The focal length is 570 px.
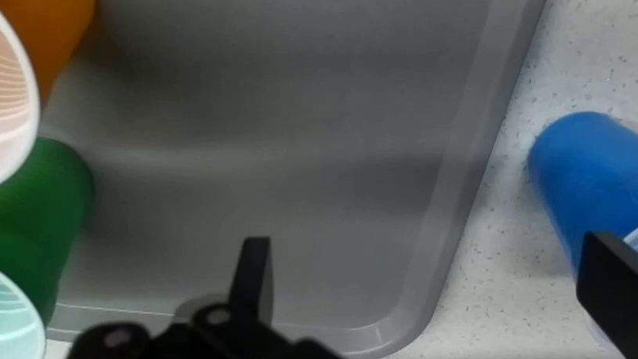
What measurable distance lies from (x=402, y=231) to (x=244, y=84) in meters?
0.140

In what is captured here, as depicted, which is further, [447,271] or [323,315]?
[323,315]

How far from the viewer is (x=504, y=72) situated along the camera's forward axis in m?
0.309

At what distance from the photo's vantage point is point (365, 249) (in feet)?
1.245

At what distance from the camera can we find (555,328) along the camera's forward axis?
1.401 feet

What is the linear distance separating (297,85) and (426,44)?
72mm

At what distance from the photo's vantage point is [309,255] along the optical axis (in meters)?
0.381

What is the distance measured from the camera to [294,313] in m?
0.410

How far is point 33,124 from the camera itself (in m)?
0.192

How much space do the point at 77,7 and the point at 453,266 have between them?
279 millimetres

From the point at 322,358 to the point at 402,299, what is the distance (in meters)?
0.320

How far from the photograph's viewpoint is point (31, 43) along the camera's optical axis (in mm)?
191

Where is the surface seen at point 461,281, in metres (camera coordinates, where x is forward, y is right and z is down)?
(0.400, 0.100, 0.071)

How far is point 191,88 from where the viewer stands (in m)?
0.316

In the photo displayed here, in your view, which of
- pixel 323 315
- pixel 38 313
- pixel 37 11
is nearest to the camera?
pixel 37 11

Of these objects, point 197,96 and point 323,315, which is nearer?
point 197,96

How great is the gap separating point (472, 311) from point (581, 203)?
167 mm

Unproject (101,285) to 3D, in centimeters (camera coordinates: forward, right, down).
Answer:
(39.0, -14.9, 7.3)

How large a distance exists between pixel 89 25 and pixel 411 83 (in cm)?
17.2

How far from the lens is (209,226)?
0.366 metres

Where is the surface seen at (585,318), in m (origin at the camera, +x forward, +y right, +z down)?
(0.424, 0.199, 0.104)

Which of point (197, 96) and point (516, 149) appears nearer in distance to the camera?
point (197, 96)

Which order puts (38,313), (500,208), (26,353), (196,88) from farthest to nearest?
(500,208)
(196,88)
(26,353)
(38,313)
